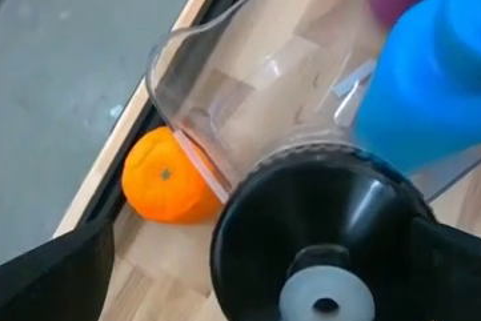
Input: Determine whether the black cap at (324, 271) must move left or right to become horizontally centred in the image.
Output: Left.
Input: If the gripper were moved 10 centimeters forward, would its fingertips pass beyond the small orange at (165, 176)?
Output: No.
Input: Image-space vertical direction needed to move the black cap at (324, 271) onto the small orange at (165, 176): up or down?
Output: Up.
